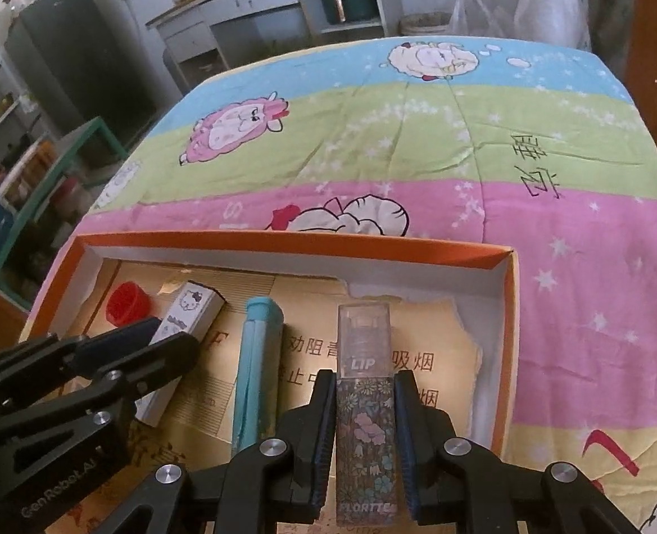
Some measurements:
From the camera's viewpoint, the farther of the spot at pixel (610, 491) and the spot at pixel (506, 169) is the spot at pixel (506, 169).
Measured from the camera, the spot at pixel (509, 329) is 10 cm away.
Along the camera's viewing axis, the spot at pixel (640, 290) is 11 cm out.
The direct distance between the spot at pixel (448, 525) and the light-blue cylindrical tube at (257, 366) works out to 9 cm.
From the viewpoint of this photo, the light-blue cylindrical tube at (257, 366) is 13 cm away.
